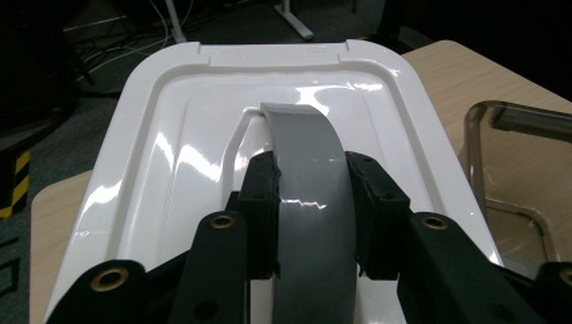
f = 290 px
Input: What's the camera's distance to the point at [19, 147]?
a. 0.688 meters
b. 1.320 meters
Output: b.
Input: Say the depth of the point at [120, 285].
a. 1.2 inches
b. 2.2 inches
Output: b.
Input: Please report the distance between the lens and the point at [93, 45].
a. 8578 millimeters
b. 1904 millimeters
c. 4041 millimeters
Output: b.
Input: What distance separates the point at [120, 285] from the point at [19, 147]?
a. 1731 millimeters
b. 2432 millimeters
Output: a.
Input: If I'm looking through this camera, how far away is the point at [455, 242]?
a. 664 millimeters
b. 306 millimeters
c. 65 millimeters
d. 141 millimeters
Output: c.
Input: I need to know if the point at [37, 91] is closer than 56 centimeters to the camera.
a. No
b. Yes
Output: a.
